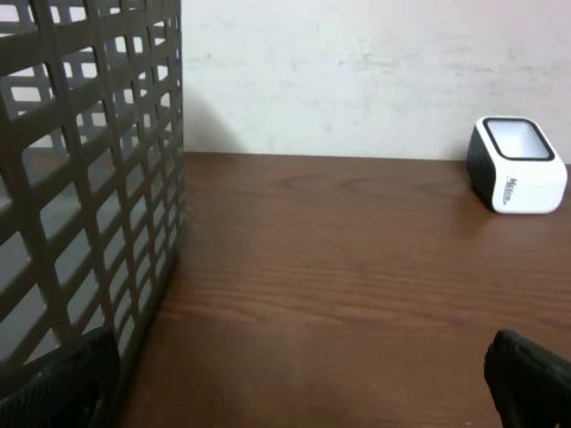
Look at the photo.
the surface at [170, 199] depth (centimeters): 32.4
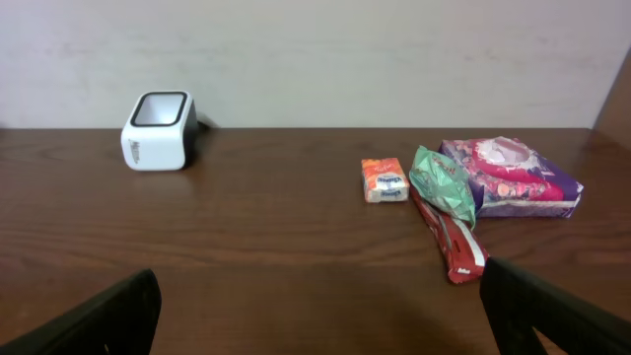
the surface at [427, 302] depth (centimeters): 28.6
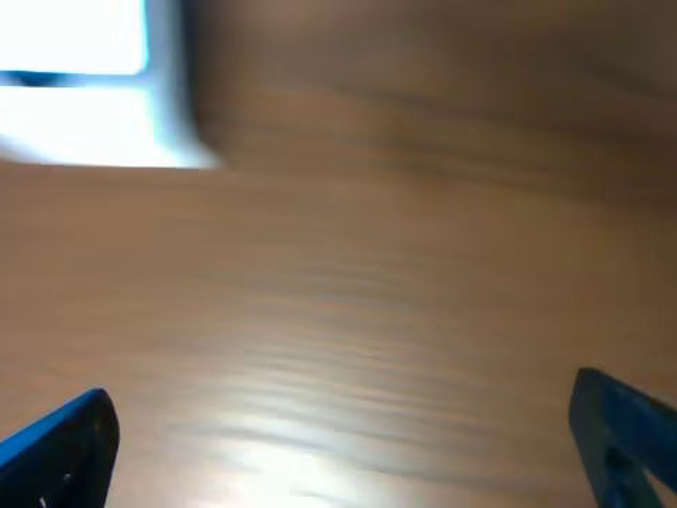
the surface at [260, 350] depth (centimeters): 24.7
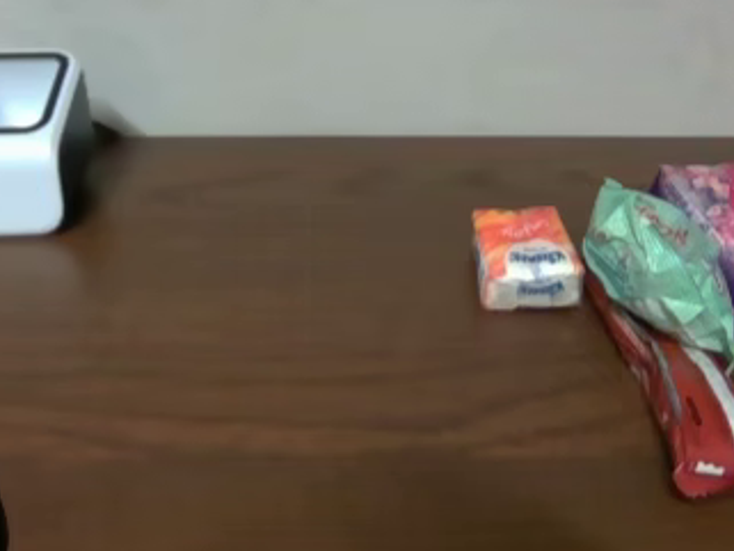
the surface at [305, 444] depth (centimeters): 33.2
